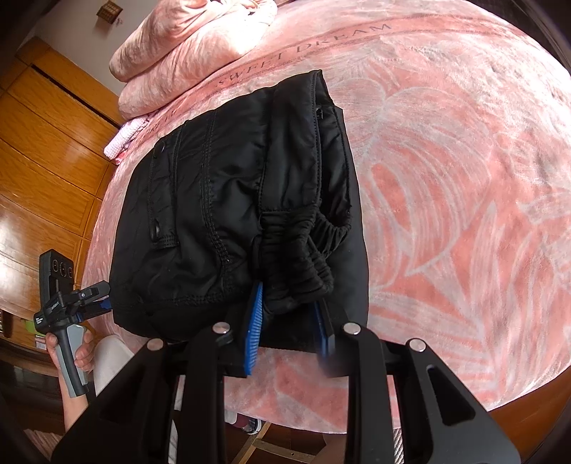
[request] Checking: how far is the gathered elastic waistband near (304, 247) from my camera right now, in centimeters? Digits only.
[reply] 11.5
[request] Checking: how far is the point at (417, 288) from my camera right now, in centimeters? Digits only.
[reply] 12.5
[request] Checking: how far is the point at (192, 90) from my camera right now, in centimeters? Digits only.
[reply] 52.4
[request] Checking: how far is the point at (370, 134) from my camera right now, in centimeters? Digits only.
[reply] 18.5
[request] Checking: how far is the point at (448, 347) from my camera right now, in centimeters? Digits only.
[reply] 9.5
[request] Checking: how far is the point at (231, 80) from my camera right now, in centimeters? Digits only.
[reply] 39.5
